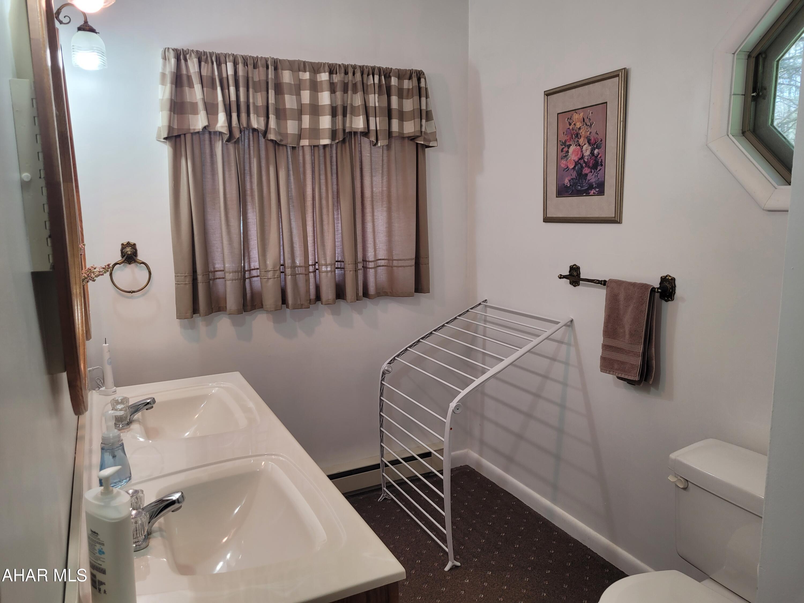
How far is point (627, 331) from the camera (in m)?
2.097
